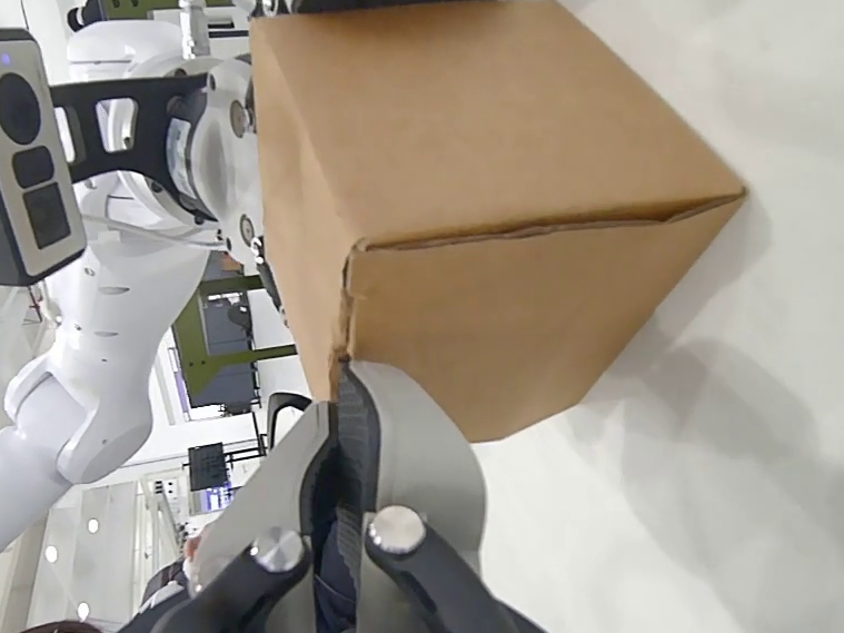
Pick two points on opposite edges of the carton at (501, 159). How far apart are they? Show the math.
Actual size ~ 11.4 cm
Edges: (489, 1), (522, 428)
Size in pixels = sqrt((522 - 489)**2 + (428 - 1)**2) = 428 px
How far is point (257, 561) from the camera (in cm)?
8.2
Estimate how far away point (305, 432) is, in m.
0.114
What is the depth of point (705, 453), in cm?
11.7
